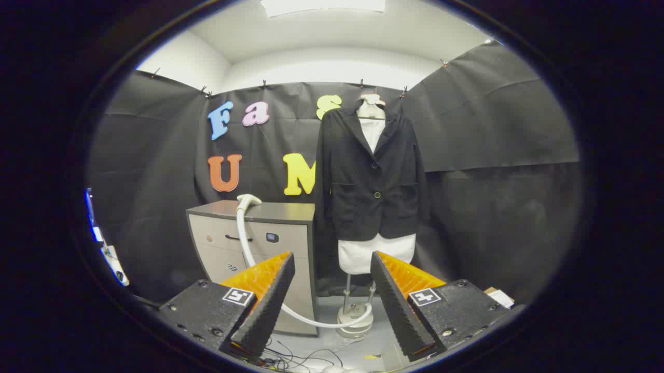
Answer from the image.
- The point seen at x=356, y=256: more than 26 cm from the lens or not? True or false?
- true
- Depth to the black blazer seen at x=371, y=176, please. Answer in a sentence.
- The black blazer seen at x=371, y=176 lies at roughly 63.0 cm from the camera.
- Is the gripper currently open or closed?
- The gripper is open.
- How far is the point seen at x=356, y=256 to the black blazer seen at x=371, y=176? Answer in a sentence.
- Measured point to point, the point seen at x=356, y=256 and the black blazer seen at x=371, y=176 are 35.7 cm apart.
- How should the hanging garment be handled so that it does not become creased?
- Hold it gently by the shoulders.
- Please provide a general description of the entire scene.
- The scene shows a small area enclosed by dark curtains, with colourful letters attached to the back curtain. A dark jacket over a white garment hangs beside a cabinet with a dark top, and a pale hose with a nozzle extends from the cabinet top towards a device on the floor. Two gripper fingers with orange surfaces are visible in the foreground.
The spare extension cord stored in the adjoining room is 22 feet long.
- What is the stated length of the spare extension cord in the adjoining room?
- The spare extension cord is stated to be 22 feet long.
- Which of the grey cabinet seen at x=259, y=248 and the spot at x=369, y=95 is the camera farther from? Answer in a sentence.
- Comparing the grey cabinet seen at x=259, y=248 with the spot at x=369, y=95, the object at greater depth is the spot at x=369, y=95.
